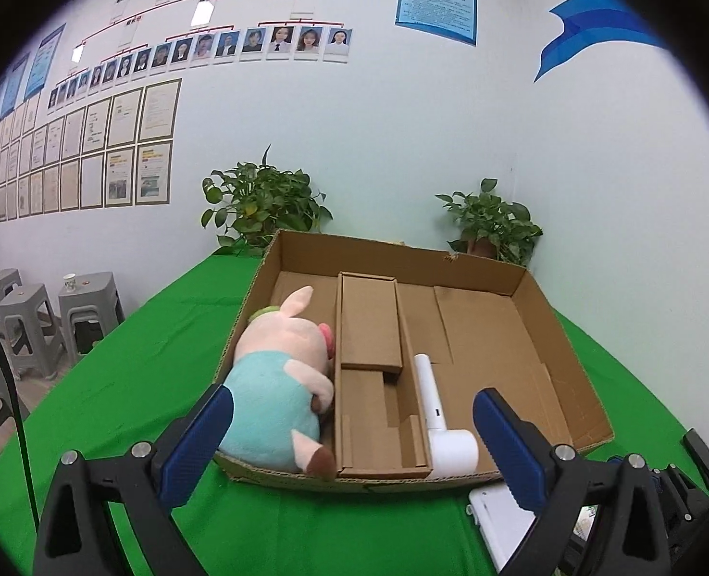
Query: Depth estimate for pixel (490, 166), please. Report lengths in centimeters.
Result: 120.2 centimeters
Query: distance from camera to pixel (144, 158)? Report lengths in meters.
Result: 1.108 meters
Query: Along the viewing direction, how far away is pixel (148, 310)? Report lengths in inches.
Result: 19.9 inches
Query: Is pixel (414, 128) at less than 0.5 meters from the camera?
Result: no
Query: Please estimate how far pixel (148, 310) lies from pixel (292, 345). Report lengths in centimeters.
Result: 44.3 centimeters
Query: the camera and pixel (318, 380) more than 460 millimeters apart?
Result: no
